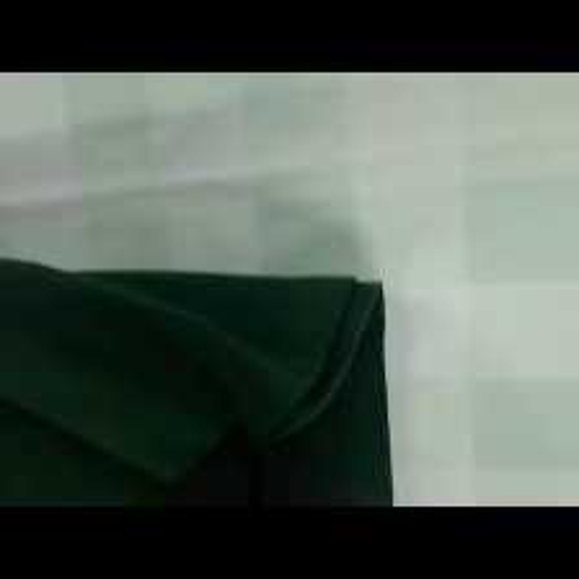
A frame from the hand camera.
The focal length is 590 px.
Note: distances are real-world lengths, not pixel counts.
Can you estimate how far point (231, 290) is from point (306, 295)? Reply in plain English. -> The 3D distance between point (306, 295) and point (231, 290) comes to 3.2 centimeters.
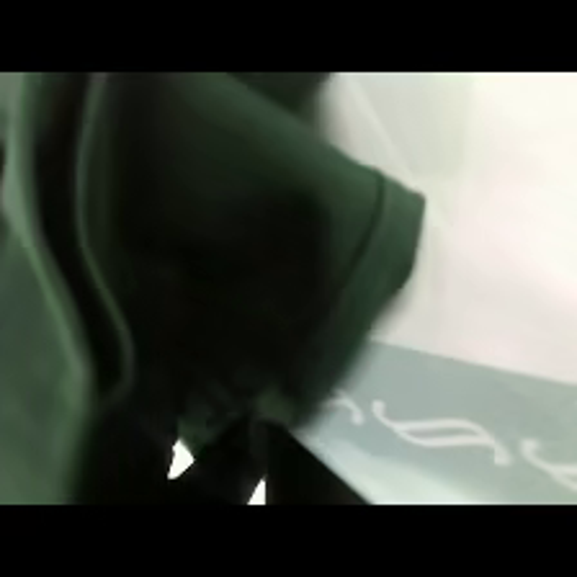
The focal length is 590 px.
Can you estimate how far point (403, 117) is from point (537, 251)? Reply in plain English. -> The 3D distance between point (537, 251) and point (403, 117) comes to 3.5 centimeters.
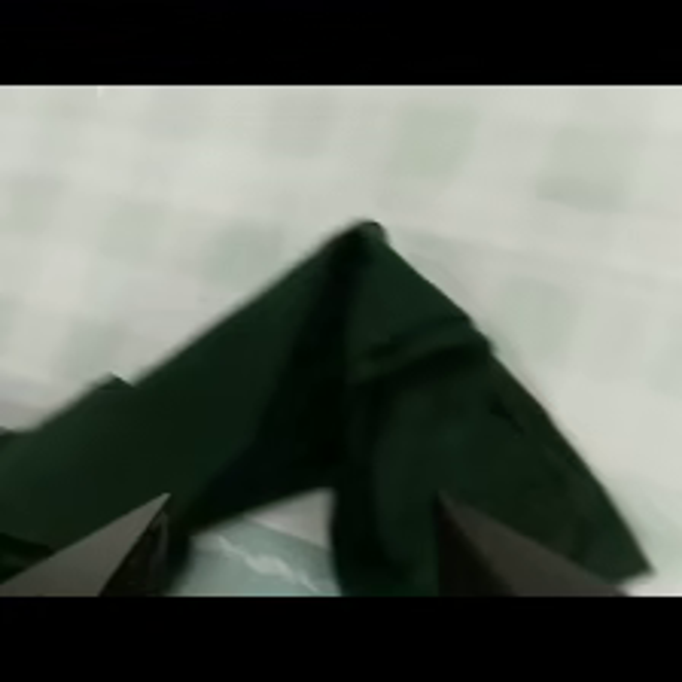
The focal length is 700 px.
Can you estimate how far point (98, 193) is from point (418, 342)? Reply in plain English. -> The 3D distance between point (418, 342) and point (98, 193) comes to 21.8 centimeters.
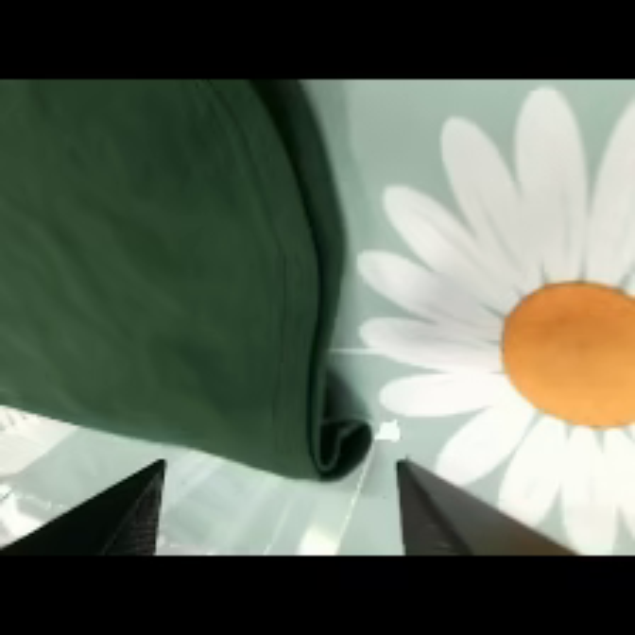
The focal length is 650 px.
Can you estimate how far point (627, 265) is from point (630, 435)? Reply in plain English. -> The 3D distance between point (630, 435) and point (627, 265) comes to 4.4 centimeters.
